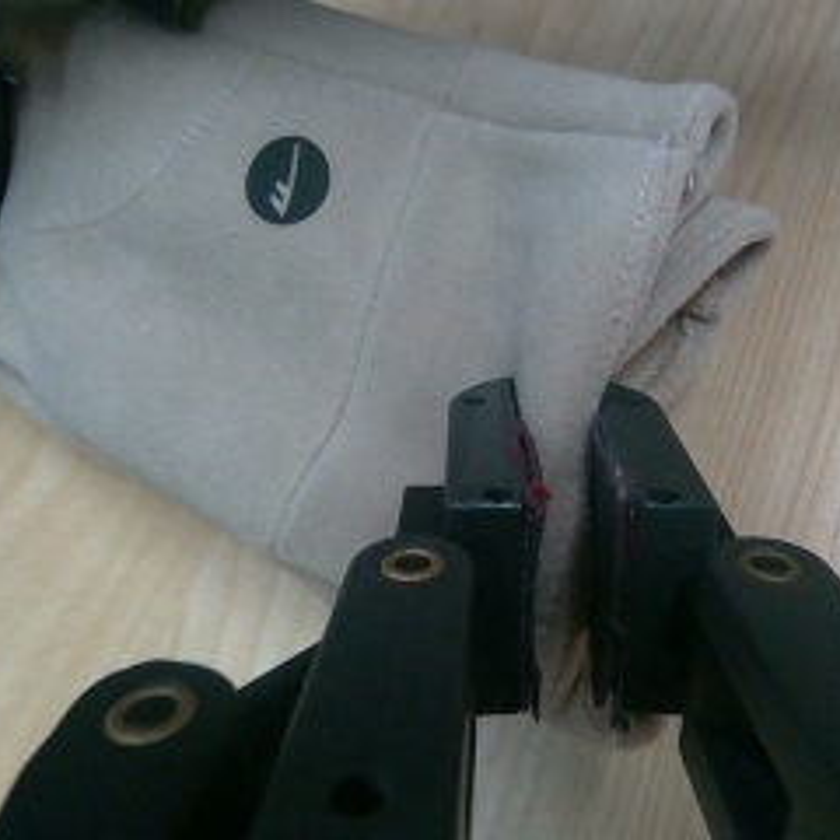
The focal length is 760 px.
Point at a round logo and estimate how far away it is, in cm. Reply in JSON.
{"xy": [288, 183], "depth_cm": 14.3}
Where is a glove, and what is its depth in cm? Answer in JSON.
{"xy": [348, 218], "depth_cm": 13.7}
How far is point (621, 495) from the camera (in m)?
0.079
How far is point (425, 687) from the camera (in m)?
0.056
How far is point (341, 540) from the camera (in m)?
0.133
